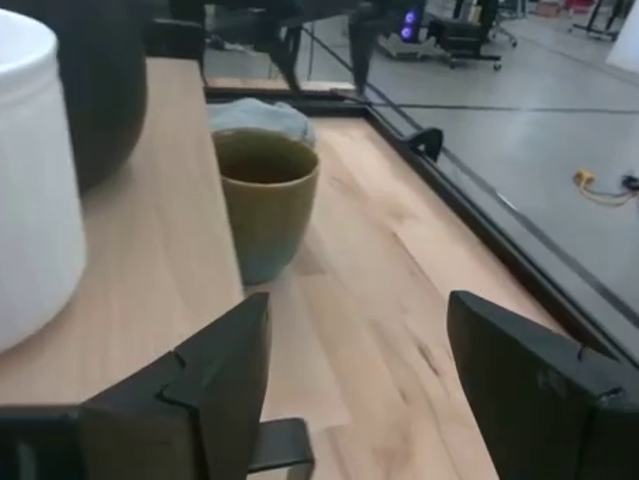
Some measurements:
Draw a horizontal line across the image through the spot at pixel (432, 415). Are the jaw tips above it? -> Yep.
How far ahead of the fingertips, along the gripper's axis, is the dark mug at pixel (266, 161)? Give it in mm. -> 309
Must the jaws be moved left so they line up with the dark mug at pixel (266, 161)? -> Yep.
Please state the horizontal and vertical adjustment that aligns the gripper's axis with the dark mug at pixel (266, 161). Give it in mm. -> left: 57, down: 32
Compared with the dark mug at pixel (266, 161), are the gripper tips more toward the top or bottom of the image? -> Bottom.
